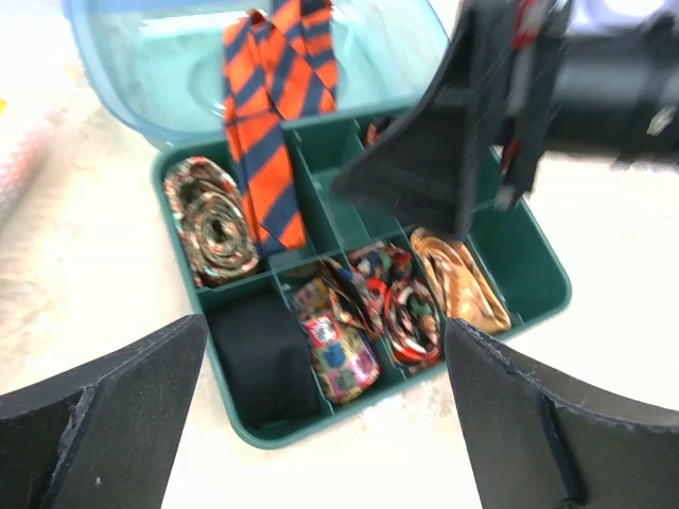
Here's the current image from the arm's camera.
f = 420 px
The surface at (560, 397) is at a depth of 79 millimeters.
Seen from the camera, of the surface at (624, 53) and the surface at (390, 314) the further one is the surface at (390, 314).
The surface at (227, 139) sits 330 millimeters from the camera.
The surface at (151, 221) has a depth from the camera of 378 millimeters.
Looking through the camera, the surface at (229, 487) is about 317 millimeters away.
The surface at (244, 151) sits 320 millimeters from the camera.
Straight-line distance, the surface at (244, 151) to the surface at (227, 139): 23 millimeters.
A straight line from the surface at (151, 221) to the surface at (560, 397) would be 377 millimeters long.
